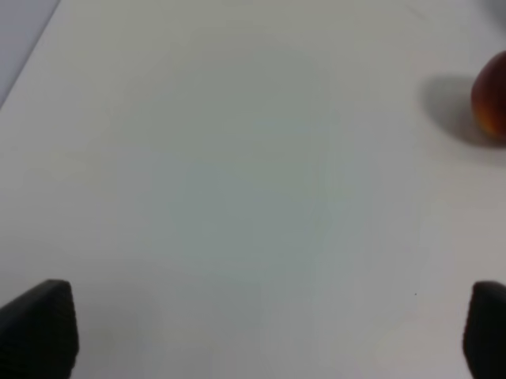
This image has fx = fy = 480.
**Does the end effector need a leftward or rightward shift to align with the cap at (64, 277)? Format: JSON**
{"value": null}

